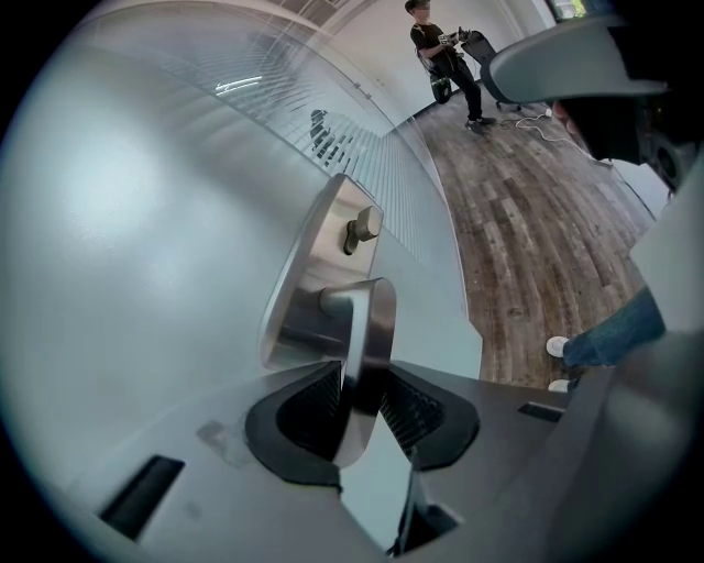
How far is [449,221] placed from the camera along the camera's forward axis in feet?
3.80

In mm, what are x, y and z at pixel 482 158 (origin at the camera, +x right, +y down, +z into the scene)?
(1240, -1189, 1165)

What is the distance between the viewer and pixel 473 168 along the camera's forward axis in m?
1.21

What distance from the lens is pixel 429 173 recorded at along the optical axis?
1.17m

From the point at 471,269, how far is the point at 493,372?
24.29 inches

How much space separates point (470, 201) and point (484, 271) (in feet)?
2.15

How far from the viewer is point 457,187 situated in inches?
50.34

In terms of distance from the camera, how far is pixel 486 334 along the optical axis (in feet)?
2.39

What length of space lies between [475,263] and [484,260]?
0.198 ft

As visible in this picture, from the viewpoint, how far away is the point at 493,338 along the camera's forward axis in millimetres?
698

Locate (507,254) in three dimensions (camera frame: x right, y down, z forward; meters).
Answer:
(0.931, -0.159, 0.799)

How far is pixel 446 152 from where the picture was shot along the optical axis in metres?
1.58

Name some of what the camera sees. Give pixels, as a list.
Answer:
- flat brushed-steel lever handle (371,330)
- rounded satin metal backplate (314,274)

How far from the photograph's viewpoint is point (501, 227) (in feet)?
2.89

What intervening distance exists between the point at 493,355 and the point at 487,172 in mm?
1491
